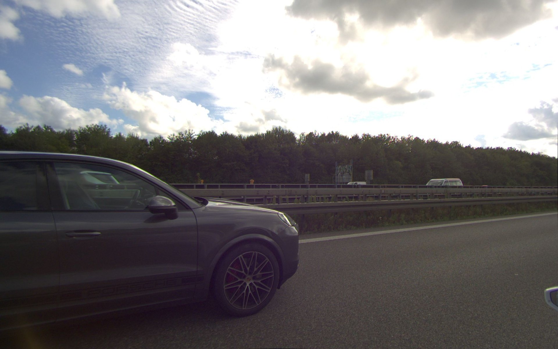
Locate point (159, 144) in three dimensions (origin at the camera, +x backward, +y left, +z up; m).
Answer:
(-69.43, 29.55, 7.38)

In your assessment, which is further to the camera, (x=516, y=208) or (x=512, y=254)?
(x=516, y=208)

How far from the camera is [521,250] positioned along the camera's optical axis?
20.8 feet

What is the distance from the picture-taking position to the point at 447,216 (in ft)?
38.1

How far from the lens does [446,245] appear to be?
650 centimetres

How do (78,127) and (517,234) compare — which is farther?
(78,127)

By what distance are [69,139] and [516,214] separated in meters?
80.8

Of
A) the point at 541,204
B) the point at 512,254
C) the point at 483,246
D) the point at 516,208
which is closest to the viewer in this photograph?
the point at 512,254

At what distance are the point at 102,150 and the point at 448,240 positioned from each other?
7409cm

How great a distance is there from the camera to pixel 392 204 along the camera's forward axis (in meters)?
10.4

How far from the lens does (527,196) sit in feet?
53.5

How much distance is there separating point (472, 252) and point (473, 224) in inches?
174

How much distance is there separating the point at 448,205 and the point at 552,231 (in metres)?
4.59

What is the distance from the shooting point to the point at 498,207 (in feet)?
46.3

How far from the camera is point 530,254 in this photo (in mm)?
5830

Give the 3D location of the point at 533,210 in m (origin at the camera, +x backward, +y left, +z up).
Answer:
(-14.47, -12.76, -1.63)

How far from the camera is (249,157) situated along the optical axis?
76.5 m

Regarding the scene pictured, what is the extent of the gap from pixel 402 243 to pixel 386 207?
4423 millimetres

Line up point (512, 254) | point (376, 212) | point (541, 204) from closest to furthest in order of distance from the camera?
point (512, 254) → point (376, 212) → point (541, 204)

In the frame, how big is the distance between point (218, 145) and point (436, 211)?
62636mm

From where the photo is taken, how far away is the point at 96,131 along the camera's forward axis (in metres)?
68.8

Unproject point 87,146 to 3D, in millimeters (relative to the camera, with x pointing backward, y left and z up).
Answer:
(-63377, 42832, 6440)

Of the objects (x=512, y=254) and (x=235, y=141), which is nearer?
(x=512, y=254)
